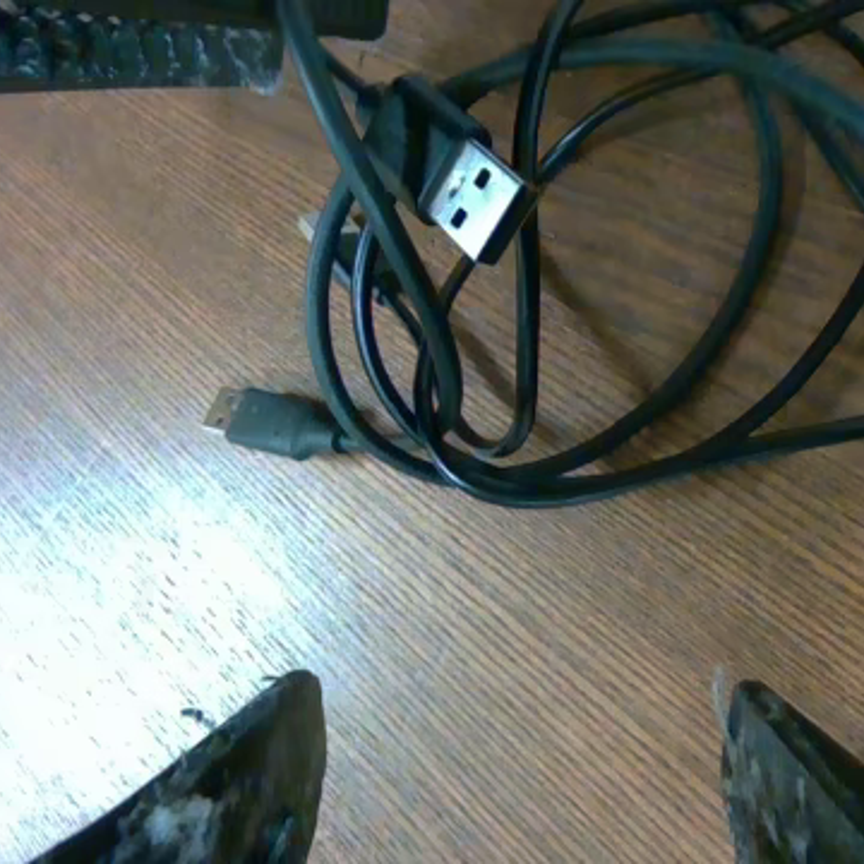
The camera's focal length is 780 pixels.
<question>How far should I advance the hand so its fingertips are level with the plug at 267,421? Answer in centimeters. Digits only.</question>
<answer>10.6</answer>
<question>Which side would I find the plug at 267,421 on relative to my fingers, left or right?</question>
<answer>left</answer>
